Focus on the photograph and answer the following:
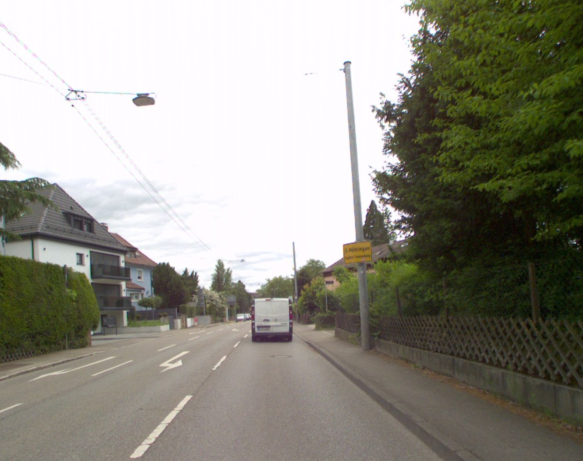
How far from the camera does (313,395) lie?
269 inches

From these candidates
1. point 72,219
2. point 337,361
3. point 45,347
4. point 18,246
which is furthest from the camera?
point 72,219

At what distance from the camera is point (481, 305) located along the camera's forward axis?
7.07m

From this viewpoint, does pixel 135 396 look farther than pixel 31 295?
No

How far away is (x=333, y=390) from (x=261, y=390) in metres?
1.28

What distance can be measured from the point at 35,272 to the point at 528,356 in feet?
53.0

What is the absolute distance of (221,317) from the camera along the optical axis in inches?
2758

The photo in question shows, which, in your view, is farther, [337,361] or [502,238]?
[337,361]

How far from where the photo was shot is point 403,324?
9634mm

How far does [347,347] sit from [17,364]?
10.7 meters

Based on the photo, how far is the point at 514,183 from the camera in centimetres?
450

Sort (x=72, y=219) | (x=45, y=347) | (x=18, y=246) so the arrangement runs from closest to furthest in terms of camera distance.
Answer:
(x=45, y=347) < (x=18, y=246) < (x=72, y=219)

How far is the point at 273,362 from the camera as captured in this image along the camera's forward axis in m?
11.0

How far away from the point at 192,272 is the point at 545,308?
7264 cm

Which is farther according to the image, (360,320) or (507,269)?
(360,320)

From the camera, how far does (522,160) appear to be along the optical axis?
4.51 metres

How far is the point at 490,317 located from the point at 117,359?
11.6 meters

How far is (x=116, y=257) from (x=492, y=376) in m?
37.1

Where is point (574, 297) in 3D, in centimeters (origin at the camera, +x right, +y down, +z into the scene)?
(377, 92, 594)

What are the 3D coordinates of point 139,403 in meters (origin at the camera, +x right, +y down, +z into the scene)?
(-2.46, 2.72, 6.31)

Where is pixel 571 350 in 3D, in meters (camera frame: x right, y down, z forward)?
(2.87, 1.24, 4.47)

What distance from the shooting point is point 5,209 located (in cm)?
1964

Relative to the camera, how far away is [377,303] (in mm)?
12027
